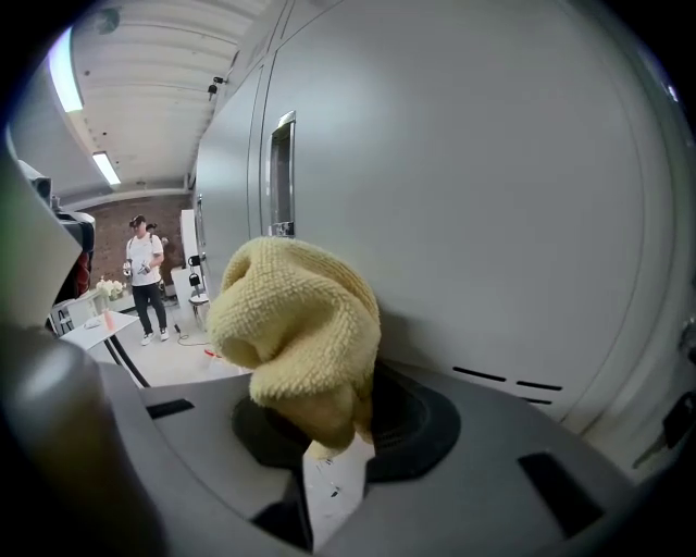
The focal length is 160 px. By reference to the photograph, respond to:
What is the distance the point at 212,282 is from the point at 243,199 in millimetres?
235

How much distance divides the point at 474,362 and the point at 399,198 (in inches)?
3.55

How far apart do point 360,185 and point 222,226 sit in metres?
0.250

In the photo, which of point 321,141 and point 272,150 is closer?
point 321,141

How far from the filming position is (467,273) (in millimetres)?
62

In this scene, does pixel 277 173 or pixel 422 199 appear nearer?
pixel 422 199

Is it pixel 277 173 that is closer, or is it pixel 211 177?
pixel 277 173

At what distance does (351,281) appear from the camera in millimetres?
79

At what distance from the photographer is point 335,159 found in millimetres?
87

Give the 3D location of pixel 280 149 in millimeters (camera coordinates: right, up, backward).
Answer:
(-60, 110, -114)

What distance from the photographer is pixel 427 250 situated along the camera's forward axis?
0.231 feet

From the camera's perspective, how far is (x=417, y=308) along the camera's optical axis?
7.9cm

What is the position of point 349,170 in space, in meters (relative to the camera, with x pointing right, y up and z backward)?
(0.000, 0.060, -0.083)

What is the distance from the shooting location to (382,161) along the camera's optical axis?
72 mm

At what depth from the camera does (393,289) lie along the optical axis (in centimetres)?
8.5

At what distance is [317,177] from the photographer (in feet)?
0.320

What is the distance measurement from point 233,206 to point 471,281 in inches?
10.36

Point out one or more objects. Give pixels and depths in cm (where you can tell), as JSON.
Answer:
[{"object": "cloth", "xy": [299, 320]}, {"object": "door", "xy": [469, 196], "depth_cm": 5.5}, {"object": "person", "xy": [140, 273]}]
